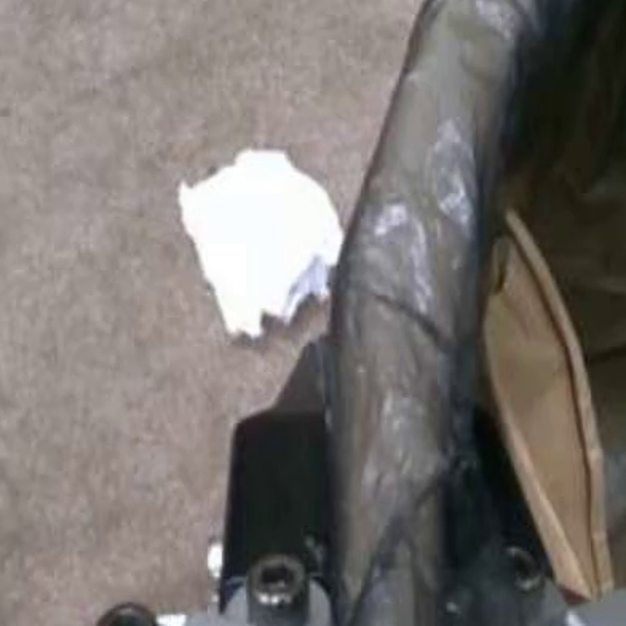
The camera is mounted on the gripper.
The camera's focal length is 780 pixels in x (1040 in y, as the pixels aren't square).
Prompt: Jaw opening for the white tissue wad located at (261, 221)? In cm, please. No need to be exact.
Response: About 9 centimetres, judging by the image.

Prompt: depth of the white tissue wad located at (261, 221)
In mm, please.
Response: Roughly 510 millimetres.

